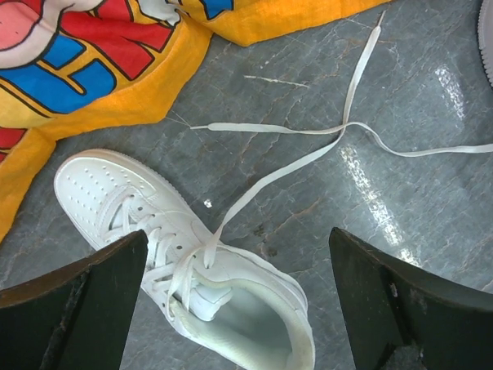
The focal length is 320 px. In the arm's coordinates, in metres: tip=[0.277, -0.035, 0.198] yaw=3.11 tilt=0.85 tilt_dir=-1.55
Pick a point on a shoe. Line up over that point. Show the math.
Shoe: at (237, 324)
Where the gripper would land: (250, 209)
Gap right in the image ≈ -0.009 m
Gap up in the image ≈ -0.096 m
Image right, in the arm's axes = (cos(yaw), sin(yaw)) = (cos(3.11), sin(3.11)) = (-1.000, 0.032)
Image up, in the arm's axes = (-sin(yaw), cos(yaw)) = (-0.032, -1.000)
Move = gap right × image right + gap up × image up = -0.009 × (-1.000, 0.032) + (-0.096) × (-0.032, -1.000) = (0.012, 0.096) m
New position = tip + move = (0.277, -0.035) + (0.012, 0.096) = (0.289, 0.061) m
Distance to move = √(0.012² + 0.096²) = 0.097 m
Lined up to begin with (within 0.02 m)? 0.097 ≥ 0.02, so no
